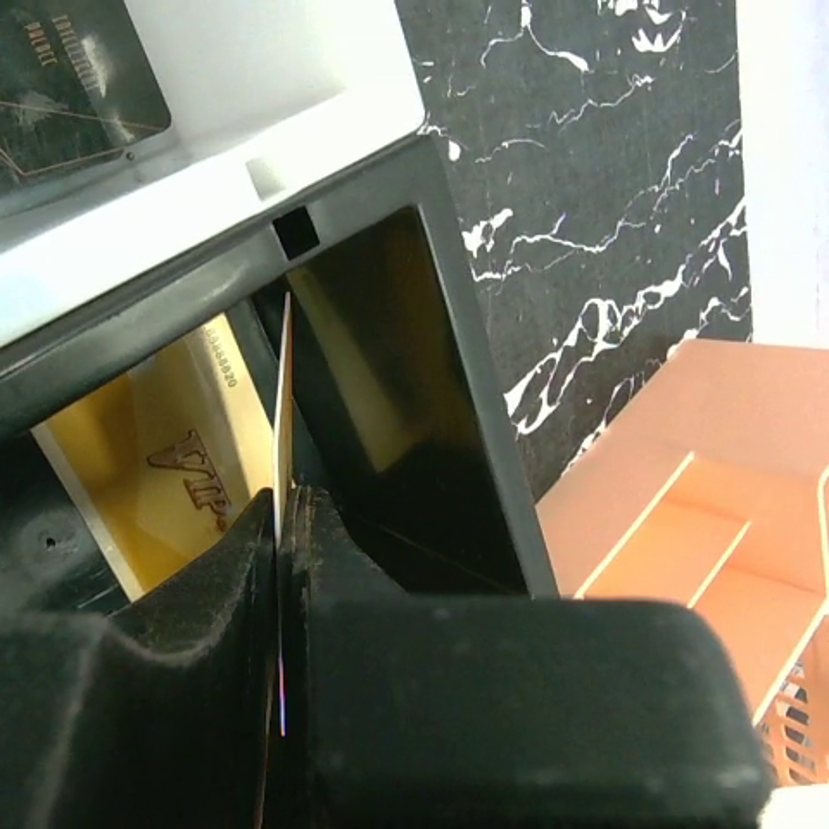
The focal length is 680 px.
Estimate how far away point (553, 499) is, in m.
0.29
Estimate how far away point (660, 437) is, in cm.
29.1
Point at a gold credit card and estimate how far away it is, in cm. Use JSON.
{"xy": [161, 456], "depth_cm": 18.2}
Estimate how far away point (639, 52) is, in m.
0.28
